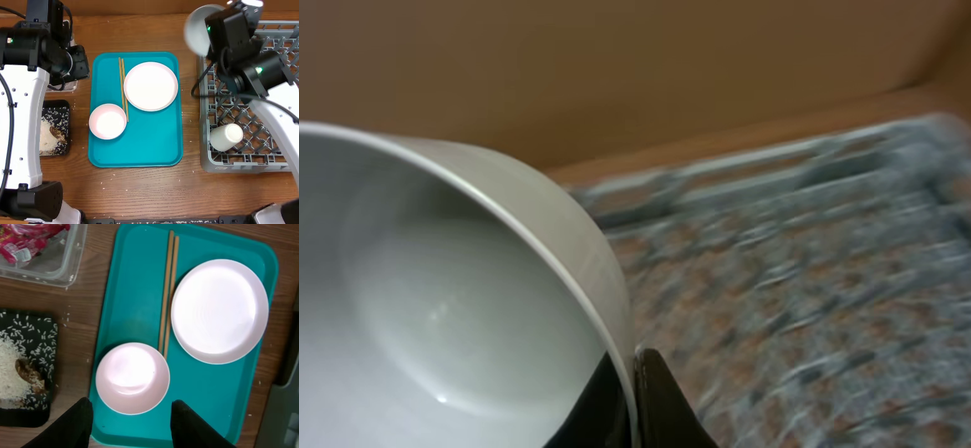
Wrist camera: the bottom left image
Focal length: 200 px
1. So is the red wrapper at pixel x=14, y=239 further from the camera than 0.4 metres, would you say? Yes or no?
No.
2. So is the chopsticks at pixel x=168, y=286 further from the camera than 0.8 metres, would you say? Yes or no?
No.
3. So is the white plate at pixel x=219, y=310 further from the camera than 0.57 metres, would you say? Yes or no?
No.
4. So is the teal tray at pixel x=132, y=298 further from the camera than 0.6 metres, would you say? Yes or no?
No.
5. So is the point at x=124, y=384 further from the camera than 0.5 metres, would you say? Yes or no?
No.
